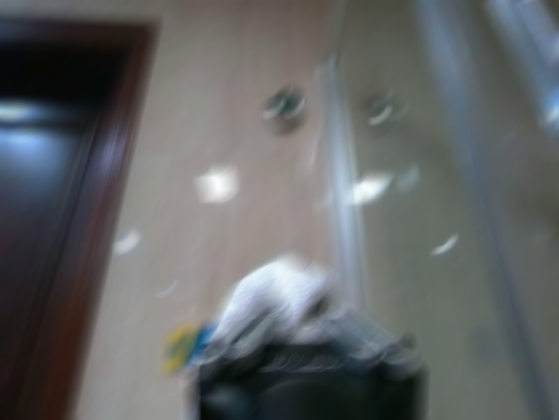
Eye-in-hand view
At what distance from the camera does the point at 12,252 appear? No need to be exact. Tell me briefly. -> Approximately 0.66 m.
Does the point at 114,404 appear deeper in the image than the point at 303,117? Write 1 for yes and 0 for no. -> 0
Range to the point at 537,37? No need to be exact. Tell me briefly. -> Somewhere near 0.23 m.
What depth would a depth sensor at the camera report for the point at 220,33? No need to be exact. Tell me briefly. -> Estimated at 0.85 m.
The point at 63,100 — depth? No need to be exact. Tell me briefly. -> 0.79 m from the camera.
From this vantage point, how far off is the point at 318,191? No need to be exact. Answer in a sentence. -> It's roughly 0.67 m from the lens.
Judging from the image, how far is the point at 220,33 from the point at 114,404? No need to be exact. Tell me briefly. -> approx 0.76 m
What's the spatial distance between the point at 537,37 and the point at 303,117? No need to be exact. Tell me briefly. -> Best guess: 0.55 m.
